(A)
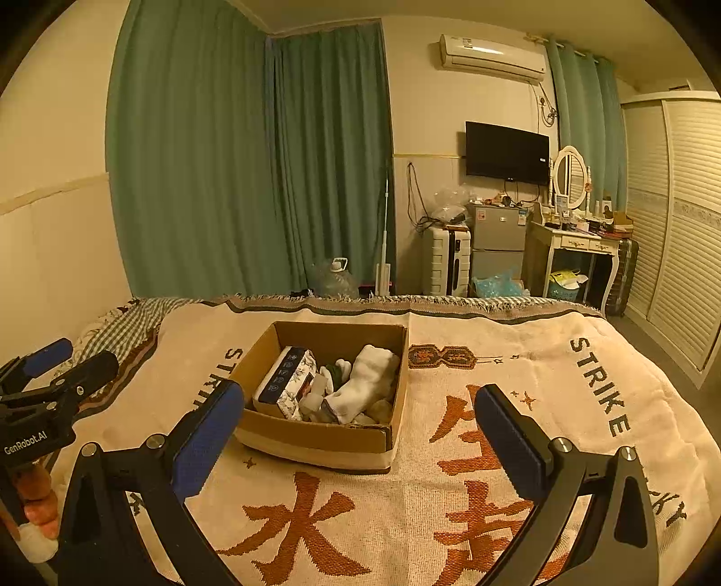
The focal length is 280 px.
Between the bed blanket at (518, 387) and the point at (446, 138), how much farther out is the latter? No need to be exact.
1.4m
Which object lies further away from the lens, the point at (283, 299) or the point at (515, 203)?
the point at (515, 203)
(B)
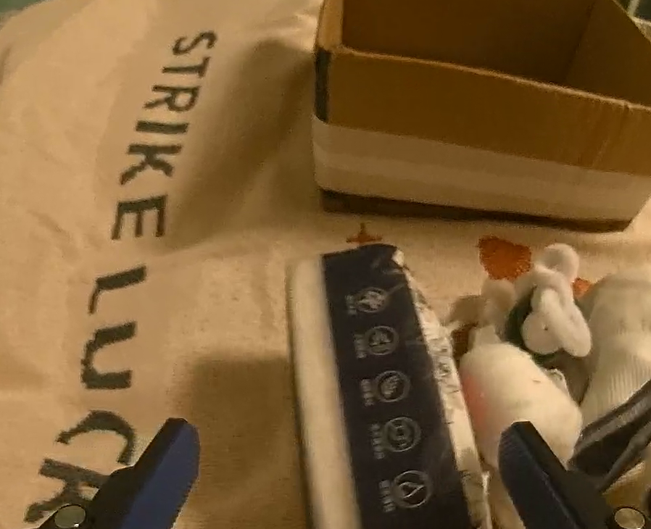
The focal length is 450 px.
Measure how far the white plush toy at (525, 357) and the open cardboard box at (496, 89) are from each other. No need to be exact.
0.1m
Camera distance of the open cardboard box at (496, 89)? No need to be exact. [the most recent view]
0.2m
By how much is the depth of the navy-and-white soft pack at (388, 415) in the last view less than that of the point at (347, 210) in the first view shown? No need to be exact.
2.0m
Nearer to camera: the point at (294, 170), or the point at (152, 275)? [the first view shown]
the point at (152, 275)
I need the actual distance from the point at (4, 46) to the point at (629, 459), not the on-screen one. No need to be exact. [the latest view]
0.6m
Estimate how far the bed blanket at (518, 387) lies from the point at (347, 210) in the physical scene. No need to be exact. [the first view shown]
2.0m
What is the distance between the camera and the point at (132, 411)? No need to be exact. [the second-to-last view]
0.3m
